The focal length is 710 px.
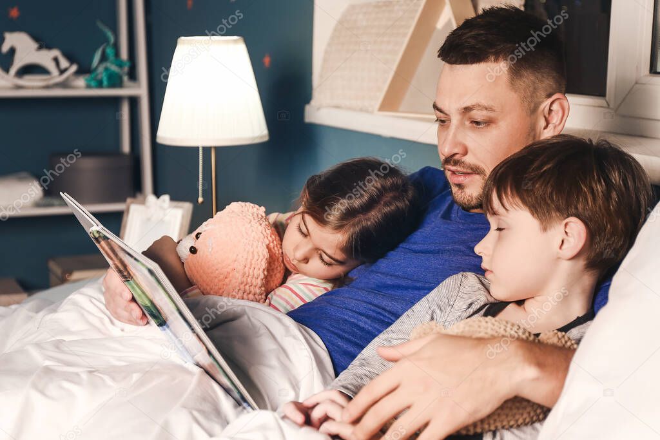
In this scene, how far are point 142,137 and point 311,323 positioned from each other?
1.81 metres

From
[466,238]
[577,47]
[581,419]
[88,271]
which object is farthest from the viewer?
[88,271]

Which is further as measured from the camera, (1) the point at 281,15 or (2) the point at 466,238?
(1) the point at 281,15

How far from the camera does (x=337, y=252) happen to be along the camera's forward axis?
58.1 inches

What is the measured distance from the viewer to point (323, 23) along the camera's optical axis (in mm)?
2652

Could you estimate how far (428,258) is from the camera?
4.31 ft

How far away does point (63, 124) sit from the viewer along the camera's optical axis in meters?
3.04

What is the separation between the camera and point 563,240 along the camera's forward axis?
39.6 inches

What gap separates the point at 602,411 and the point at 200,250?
94 cm

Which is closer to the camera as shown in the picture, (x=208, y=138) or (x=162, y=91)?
(x=208, y=138)

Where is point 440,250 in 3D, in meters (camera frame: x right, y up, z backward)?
(0.21, -0.06, -1.33)

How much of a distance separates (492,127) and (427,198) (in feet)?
1.00

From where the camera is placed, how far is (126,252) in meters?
0.90

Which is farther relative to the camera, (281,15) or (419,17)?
(281,15)

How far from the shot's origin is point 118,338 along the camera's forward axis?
119 cm

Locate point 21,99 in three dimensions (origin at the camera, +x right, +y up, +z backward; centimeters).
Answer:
(-128, 50, -296)

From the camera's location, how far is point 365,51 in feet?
7.48

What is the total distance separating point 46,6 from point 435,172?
6.77ft

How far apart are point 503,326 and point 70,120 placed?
257cm

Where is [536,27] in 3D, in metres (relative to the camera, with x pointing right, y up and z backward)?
(0.39, 0.37, -1.35)

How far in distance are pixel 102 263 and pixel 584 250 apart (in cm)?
216

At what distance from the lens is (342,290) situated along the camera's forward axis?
134cm

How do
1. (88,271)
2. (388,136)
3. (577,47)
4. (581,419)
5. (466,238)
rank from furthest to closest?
1. (88,271)
2. (388,136)
3. (577,47)
4. (466,238)
5. (581,419)
